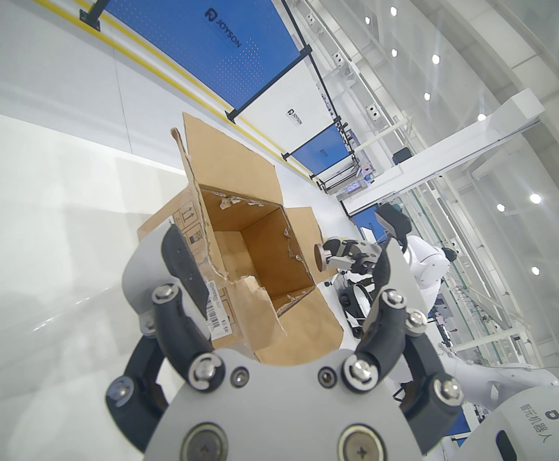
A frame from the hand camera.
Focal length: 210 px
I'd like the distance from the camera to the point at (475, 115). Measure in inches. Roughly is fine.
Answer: 217
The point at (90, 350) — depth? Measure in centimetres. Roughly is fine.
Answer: 25
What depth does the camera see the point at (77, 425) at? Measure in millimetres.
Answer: 205
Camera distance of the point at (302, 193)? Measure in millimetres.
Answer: 3953
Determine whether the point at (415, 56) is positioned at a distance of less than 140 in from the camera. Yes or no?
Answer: no
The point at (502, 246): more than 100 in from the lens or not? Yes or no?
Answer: yes
